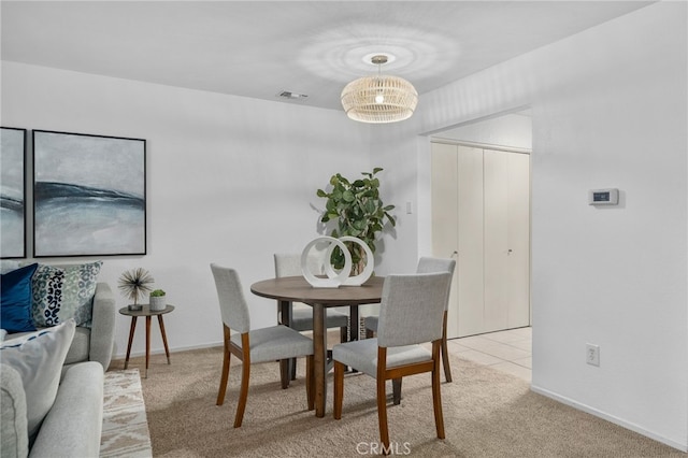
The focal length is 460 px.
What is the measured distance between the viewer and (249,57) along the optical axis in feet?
11.3

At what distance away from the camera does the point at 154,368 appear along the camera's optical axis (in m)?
3.68

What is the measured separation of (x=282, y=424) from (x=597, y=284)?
2.09 m

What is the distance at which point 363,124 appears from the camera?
205 inches

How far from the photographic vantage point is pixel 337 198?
462cm

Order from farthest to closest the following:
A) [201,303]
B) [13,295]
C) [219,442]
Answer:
[201,303]
[13,295]
[219,442]

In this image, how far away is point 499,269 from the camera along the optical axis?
4.98 metres

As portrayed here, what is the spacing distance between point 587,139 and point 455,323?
93.3 inches

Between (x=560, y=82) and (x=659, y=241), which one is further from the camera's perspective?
(x=560, y=82)

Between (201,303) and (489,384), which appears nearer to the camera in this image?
(489,384)

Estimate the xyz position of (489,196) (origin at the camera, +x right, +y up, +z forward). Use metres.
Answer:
(1.57, 0.35, 4.91)

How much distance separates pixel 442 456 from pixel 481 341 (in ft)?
8.18

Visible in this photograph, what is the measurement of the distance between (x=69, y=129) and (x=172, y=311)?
173cm

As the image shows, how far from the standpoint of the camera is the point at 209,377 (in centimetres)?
345

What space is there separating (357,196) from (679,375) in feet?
9.90

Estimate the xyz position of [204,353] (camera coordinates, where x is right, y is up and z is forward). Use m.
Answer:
(-1.26, -1.12, 4.12)

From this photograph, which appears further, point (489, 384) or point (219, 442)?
point (489, 384)

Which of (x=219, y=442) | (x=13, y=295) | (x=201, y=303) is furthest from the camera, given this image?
(x=201, y=303)

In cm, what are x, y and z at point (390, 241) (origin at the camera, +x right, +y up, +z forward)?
(50, -13, 489)

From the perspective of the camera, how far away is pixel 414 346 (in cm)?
266

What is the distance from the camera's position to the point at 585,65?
114 inches

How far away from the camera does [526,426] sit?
2.65 metres

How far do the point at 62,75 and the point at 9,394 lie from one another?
3601mm
